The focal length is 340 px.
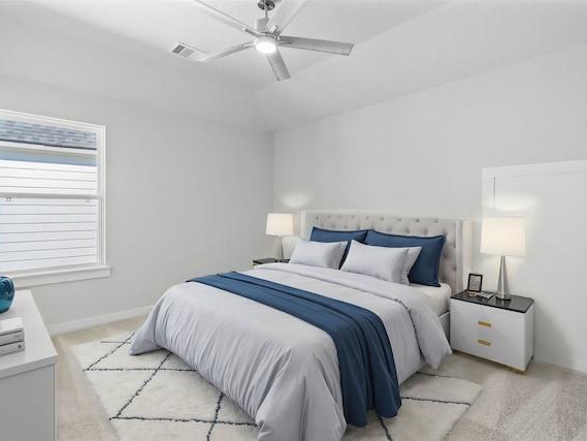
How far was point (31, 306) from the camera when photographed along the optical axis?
2.27 m

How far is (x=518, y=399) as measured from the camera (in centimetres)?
215

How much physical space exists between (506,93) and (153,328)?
364cm

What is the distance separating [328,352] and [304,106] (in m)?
3.42

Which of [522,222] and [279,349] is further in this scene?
[522,222]

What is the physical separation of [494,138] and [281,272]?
233 cm

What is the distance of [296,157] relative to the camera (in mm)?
4943

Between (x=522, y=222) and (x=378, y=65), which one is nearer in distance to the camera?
(x=522, y=222)

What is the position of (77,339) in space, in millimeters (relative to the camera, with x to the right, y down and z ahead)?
(-2051, 1131, 3286)

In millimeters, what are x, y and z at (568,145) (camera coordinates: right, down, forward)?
(2174, -594, 2567)

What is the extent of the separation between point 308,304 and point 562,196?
2.19m

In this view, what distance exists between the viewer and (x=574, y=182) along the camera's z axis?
2527 mm

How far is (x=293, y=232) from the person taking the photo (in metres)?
4.87

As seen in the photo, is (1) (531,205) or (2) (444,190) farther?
(2) (444,190)

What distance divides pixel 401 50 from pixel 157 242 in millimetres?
3406

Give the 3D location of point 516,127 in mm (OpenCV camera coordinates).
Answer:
(1934, -805, 2840)

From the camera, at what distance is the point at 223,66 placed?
3685 mm

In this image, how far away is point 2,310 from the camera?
2.05 meters

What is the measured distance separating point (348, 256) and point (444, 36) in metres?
2.11

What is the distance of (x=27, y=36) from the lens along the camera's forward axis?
294 cm

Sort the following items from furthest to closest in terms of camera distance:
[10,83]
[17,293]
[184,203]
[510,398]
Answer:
[184,203], [10,83], [17,293], [510,398]

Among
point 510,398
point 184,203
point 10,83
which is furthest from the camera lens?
point 184,203

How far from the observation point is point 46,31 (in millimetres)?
2980
